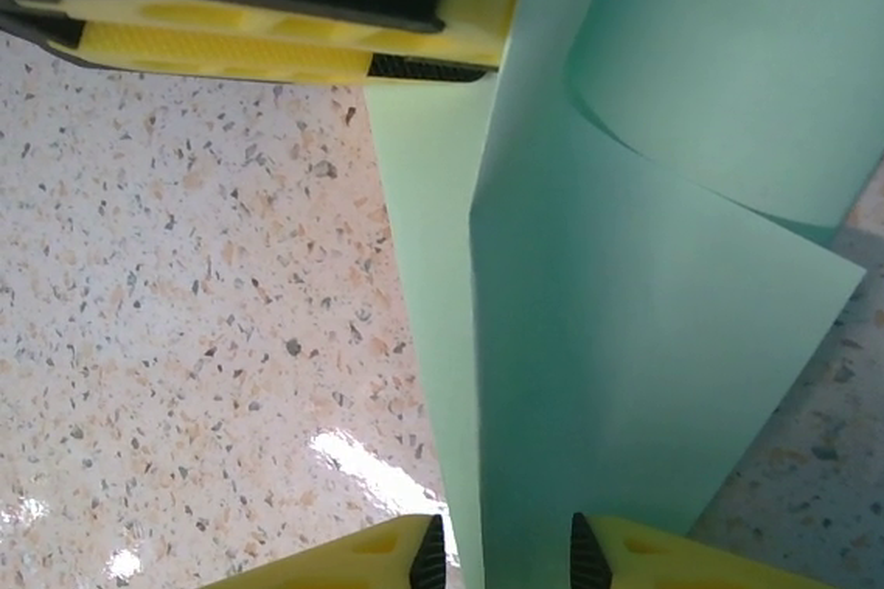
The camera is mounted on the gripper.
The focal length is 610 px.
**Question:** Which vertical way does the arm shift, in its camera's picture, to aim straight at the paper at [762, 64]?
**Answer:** up

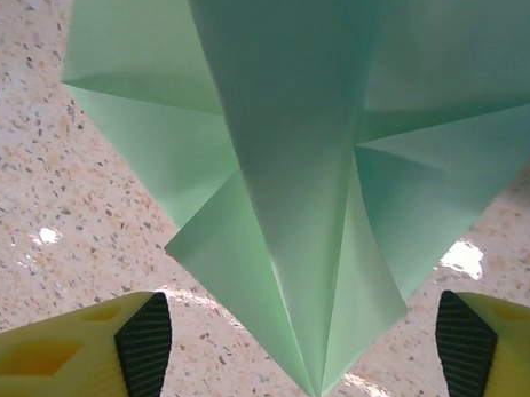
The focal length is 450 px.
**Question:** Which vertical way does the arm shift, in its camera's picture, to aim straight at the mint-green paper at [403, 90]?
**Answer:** up

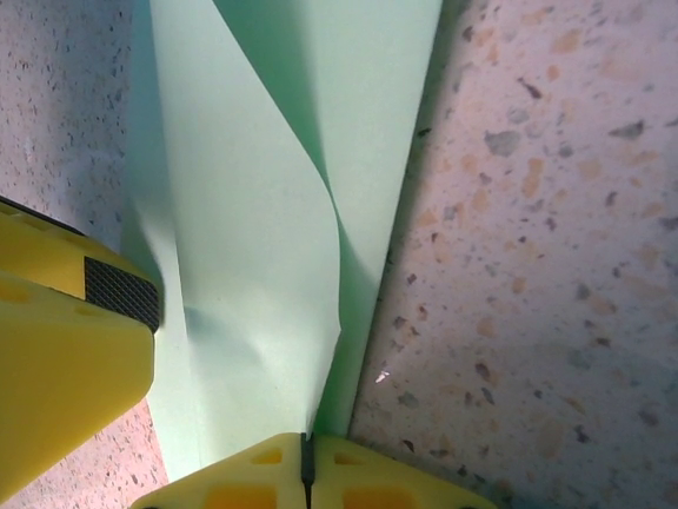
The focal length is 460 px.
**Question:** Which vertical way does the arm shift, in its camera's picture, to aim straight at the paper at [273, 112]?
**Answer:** up

